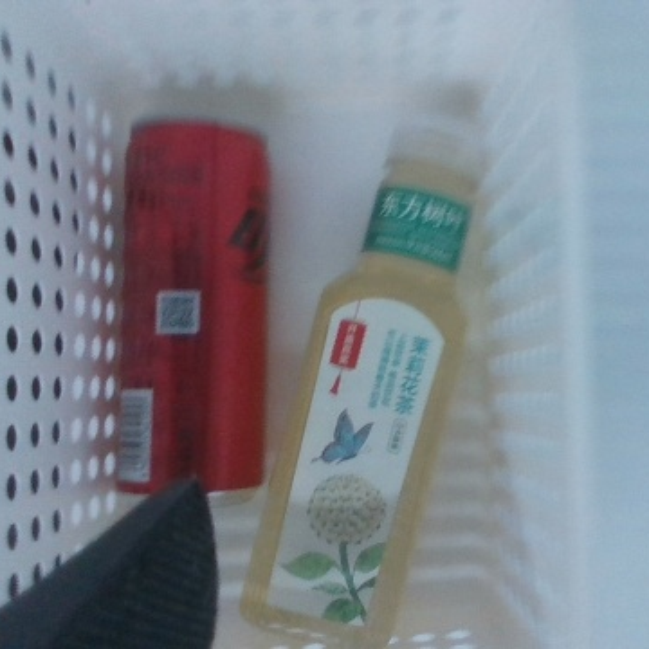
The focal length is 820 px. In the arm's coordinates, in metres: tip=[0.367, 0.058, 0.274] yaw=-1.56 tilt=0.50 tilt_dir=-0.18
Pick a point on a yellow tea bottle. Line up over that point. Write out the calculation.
Yellow tea bottle: pixel (375, 408)
Where the gripper would land: (410, 475)
Error right in the image ~ -0.012 m
Error up in the image ~ 0.024 m
Image right, in the arm's axes = (cos(yaw), sin(yaw)) = (cos(-1.56), sin(-1.56)) = (0.011, -1.000)
Image up, in the arm's axes = (-sin(yaw), cos(yaw)) = (1.000, 0.011)
Move = error right * image right + error up * image up = -0.012 * (0.011, -1.000) + 0.024 * (1.000, 0.011) = (0.024, 0.012) m
Goal = tip + move = (0.367, 0.058) + (0.024, 0.012) = (0.391, 0.070) m
Distance to move = sqrt(0.024**2 + 0.012**2) = 0.027 m
Lined up already (within 0.02 m)? 0.027 >= 0.02, so no
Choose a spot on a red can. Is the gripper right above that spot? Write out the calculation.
Red can: pixel (195, 298)
Where the gripper would land: (410, 475)
Error right in the image ~ -0.077 m
Error up in the image ~ 0.068 m
Image right, in the arm's axes = (cos(yaw), sin(yaw)) = (cos(-1.56), sin(-1.56)) = (0.011, -1.000)
Image up, in the arm's axes = (-sin(yaw), cos(yaw)) = (1.000, 0.011)
Move = error right * image right + error up * image up = -0.077 * (0.011, -1.000) + 0.068 * (1.000, 0.011) = (0.067, 0.078) m
Goal = tip + move = (0.367, 0.058) + (0.067, 0.078) = (0.434, 0.136) m
Distance to move = sqrt(0.067**2 + 0.078**2) = 0.103 m
Lined up (within 0.02 m)? 0.103 >= 0.02, so no
